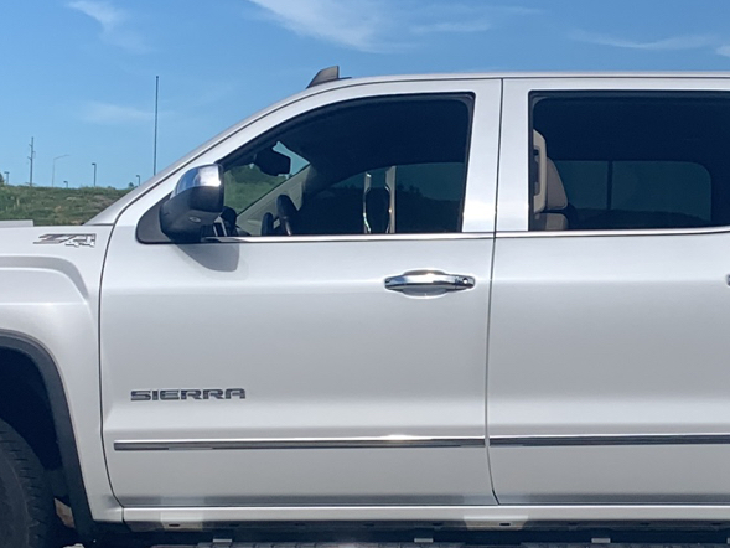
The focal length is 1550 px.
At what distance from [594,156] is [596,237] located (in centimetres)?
44

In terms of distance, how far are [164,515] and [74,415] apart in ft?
1.52

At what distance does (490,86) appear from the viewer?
5.71m

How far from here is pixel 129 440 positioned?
18.0 feet

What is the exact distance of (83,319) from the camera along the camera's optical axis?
5.52 metres

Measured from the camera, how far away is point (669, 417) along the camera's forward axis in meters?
5.17

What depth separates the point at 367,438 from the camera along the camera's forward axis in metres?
5.32

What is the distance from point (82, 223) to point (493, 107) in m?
1.53

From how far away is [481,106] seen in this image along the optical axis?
5671 mm

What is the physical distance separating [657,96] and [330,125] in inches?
47.7

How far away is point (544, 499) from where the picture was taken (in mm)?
5311

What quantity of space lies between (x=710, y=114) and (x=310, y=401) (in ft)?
5.94

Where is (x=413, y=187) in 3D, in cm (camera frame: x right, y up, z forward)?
(18, 31, 571)

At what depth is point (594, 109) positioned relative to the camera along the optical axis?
5.70 meters

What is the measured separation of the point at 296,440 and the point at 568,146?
4.82 feet

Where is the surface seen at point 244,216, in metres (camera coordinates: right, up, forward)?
(-0.43, 0.21, 5.79)

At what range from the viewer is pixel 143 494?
5.53 metres

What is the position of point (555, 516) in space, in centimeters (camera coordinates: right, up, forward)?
(66, -84, 530)
